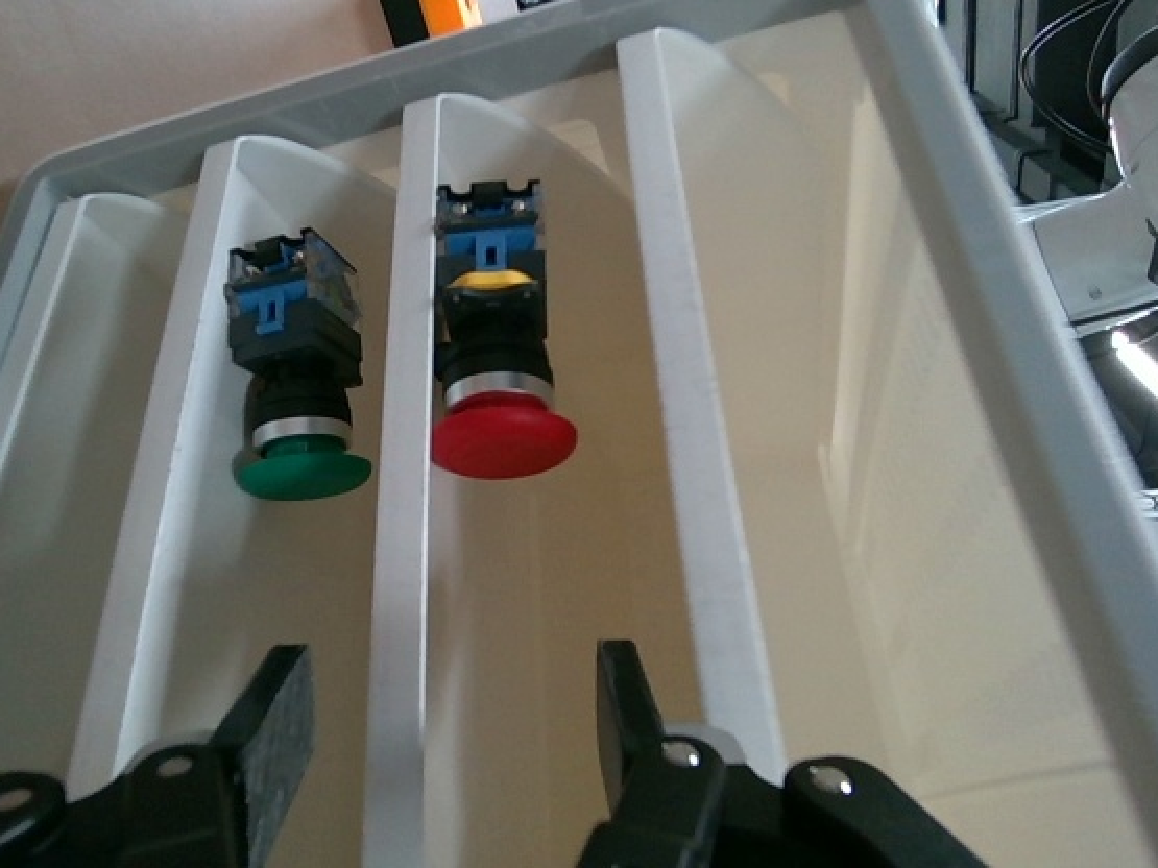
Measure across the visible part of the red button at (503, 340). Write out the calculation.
True size ≈ 7.9 cm
Edges: (503, 182), (503, 478)
Size in pixels = 478 − 182 = 296 px
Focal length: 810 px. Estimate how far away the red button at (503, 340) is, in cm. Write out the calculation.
Distance = focal length × true size ÷ size in pixels = 810 × 7.9 ÷ 296 = 21.6 cm
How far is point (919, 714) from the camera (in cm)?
30.9
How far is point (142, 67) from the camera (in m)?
0.354
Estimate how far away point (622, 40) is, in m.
0.227
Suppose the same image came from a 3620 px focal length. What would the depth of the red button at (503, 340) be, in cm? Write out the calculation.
Distance = focal length × true size ÷ size in pixels = 3620 × 7.9 ÷ 296 = 96.6 cm
